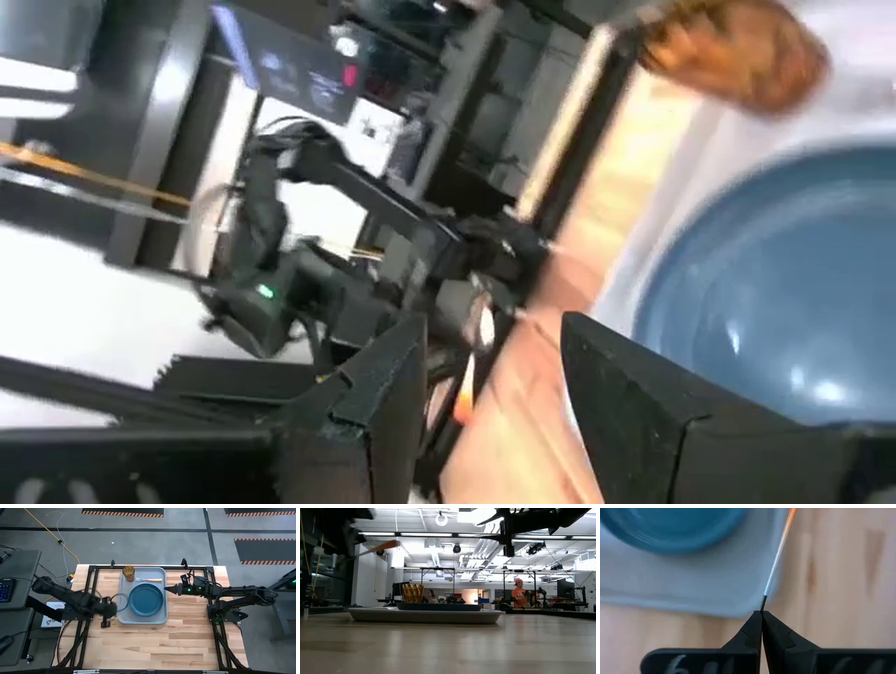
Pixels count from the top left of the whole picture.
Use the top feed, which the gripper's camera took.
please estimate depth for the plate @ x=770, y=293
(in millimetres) 323 millimetres
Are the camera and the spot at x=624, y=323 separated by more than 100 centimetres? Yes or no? no
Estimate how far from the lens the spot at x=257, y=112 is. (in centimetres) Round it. 313 centimetres
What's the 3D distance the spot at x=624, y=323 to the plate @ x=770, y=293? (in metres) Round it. 0.15 metres
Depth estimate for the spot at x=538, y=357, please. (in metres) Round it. 0.59 metres
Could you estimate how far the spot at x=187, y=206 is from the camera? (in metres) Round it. 3.21 metres
